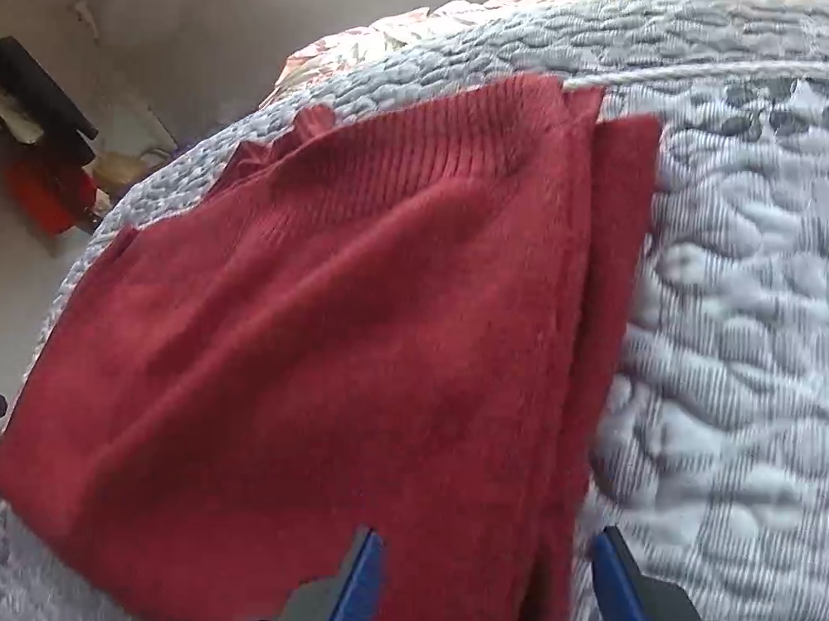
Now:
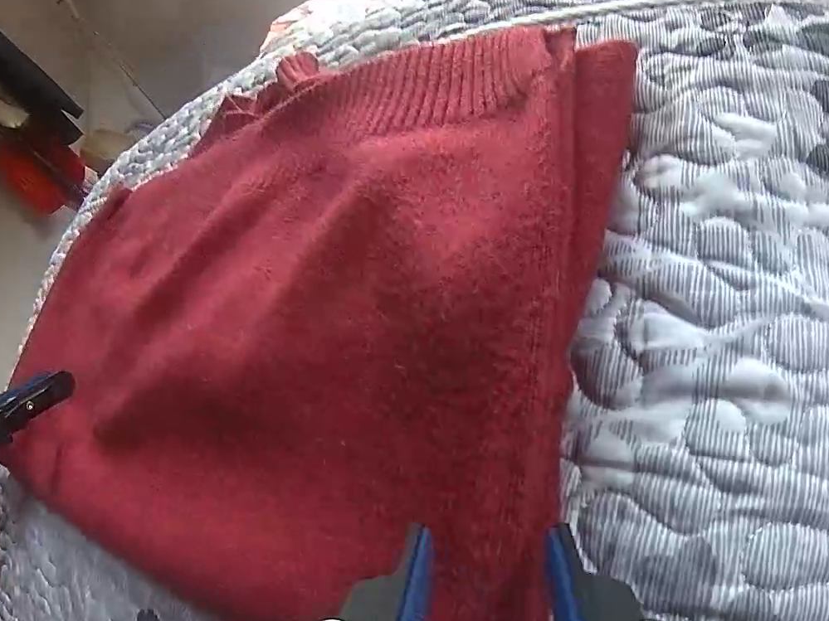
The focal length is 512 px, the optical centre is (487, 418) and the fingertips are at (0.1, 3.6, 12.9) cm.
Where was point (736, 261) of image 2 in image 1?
[756, 363]
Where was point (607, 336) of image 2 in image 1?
[625, 436]
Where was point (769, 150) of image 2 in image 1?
[793, 244]
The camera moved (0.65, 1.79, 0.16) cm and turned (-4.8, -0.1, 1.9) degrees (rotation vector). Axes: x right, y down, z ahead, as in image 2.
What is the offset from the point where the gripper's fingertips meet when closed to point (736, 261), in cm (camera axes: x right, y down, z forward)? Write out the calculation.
In image 1: (756, 363)
Lens distortion: too large to triangulate
Depth ≈ 14.8 cm
Right of the camera ≈ 8.2 cm
Down from the camera ≈ -5.2 cm
Offset = (right, down, depth) - fingertips = (8.2, -5.2, 14.8) - (0.1, 3.6, 12.9) = (8.1, -8.8, 1.9) cm
Would the fingertips close on that exact spot? no
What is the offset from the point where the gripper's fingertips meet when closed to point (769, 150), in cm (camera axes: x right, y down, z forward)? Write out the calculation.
In image 1: (793, 244)
Lens distortion: too large to triangulate
Depth ≈ 14.7 cm
Right of the camera ≈ 10.3 cm
Down from the camera ≈ -9.8 cm
Offset = (right, down, depth) - fingertips = (10.3, -9.8, 14.7) - (0.1, 3.6, 12.9) = (10.2, -13.4, 1.8) cm
Would the fingertips close on that exact spot? no
